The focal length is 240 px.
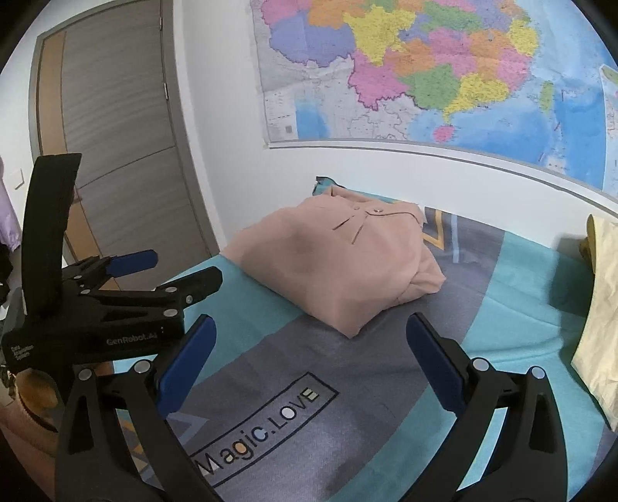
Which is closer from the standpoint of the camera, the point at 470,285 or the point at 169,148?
the point at 470,285

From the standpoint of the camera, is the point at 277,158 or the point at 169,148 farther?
the point at 169,148

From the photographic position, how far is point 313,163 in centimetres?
56.1

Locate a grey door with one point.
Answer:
(115, 135)

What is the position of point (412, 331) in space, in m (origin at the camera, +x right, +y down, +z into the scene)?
(0.049, 0.039, 0.104)

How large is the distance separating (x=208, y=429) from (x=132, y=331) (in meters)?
0.15

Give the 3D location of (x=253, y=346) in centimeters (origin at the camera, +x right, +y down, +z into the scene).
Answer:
(-6.5, 11.0, 25.0)

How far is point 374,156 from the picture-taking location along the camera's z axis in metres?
0.42

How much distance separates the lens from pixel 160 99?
890mm

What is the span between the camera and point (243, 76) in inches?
23.29

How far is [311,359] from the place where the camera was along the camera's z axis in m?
0.23

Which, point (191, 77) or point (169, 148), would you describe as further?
point (169, 148)

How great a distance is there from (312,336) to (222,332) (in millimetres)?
113

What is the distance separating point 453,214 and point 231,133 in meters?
0.80

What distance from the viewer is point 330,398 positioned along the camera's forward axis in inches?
7.33

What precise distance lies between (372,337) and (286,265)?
0.488 ft

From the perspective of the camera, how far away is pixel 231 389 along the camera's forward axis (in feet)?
0.66

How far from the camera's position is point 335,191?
1.673ft
